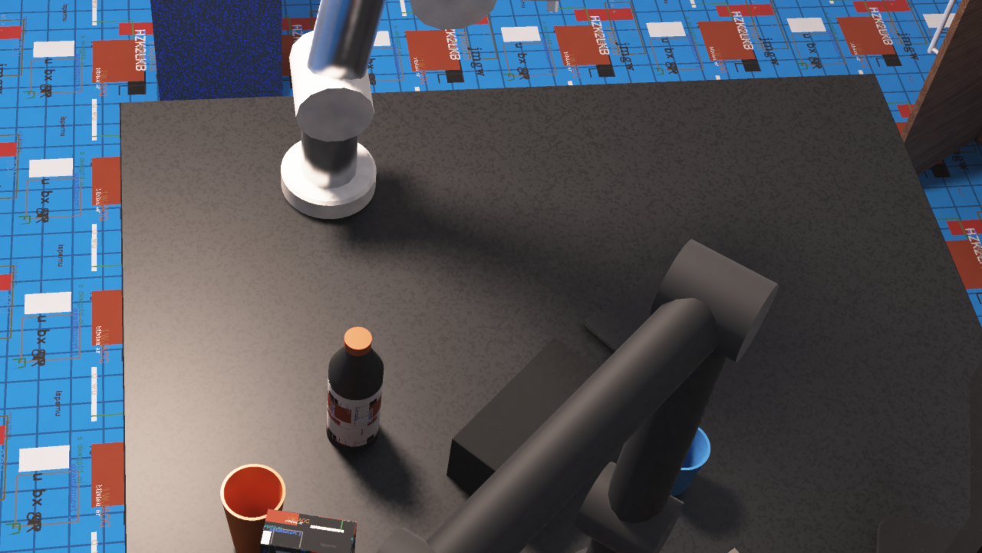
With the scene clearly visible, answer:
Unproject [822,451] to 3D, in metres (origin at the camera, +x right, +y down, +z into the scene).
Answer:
(0.405, 0.213, 1.885)

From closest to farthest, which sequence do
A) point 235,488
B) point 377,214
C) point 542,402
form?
point 235,488 → point 542,402 → point 377,214

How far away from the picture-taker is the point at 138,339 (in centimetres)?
188.3

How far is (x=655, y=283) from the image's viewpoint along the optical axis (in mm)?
2010

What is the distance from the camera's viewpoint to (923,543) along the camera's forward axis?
1.808 m

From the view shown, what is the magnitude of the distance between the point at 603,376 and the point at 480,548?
0.183 meters

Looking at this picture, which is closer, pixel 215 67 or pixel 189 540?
pixel 189 540

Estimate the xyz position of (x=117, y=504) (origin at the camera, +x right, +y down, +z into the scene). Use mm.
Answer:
(-650, 396, 2690)

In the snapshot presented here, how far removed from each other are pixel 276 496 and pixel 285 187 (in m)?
0.492

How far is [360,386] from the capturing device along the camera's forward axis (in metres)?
1.711

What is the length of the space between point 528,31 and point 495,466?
6.443ft

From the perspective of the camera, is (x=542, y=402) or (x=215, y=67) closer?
(x=542, y=402)

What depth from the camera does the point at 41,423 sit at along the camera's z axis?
9.098ft

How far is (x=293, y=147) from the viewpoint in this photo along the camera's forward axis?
6.738 feet

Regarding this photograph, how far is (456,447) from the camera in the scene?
1751 mm

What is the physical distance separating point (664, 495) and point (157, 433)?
630 millimetres

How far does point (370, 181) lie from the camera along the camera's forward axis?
80.01 inches
